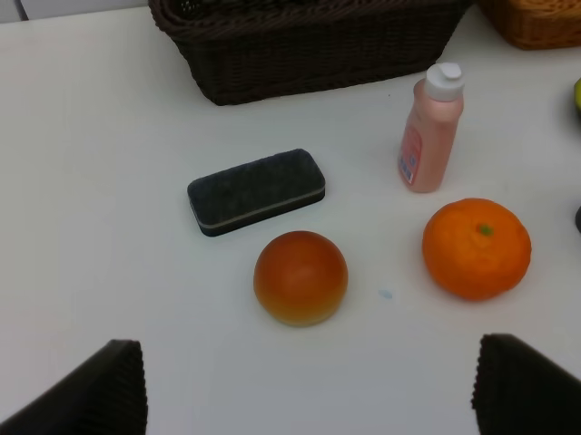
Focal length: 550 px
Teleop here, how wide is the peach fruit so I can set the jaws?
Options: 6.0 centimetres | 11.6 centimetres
6.0 centimetres
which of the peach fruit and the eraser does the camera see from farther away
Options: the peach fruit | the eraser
the eraser
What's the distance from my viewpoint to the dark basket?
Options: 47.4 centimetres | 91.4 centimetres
47.4 centimetres
